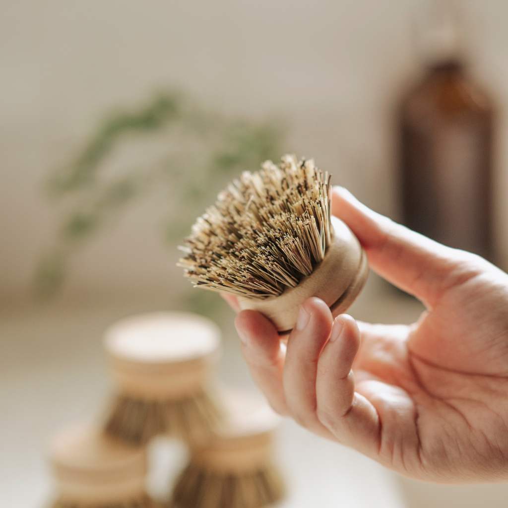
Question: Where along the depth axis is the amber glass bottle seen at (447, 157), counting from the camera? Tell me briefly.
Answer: Close to 76 centimetres.

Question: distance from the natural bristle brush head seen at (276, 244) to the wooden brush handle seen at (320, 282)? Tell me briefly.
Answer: That's roughly 2 centimetres.

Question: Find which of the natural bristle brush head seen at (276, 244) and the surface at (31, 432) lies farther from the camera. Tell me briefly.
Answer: That would be the surface at (31, 432).

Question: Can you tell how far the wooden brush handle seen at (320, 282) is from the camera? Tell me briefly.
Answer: I'd estimate 36 centimetres.

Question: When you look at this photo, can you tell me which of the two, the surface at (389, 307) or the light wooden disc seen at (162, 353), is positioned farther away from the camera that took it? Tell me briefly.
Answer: The more distant is the surface at (389, 307).

